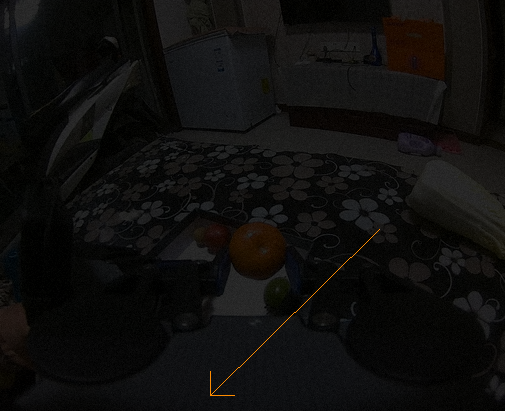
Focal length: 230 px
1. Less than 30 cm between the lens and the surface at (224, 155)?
No.
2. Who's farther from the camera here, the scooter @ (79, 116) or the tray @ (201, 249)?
The more distant is the scooter.
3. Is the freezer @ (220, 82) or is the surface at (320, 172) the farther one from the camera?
The freezer @ (220, 82) lies farther out.
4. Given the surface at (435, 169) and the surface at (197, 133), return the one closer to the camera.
The nearer one is the surface at (435, 169).
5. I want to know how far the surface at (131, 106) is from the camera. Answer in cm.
I'd say 112.8 cm.
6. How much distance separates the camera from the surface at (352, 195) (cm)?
35.3 cm or so.
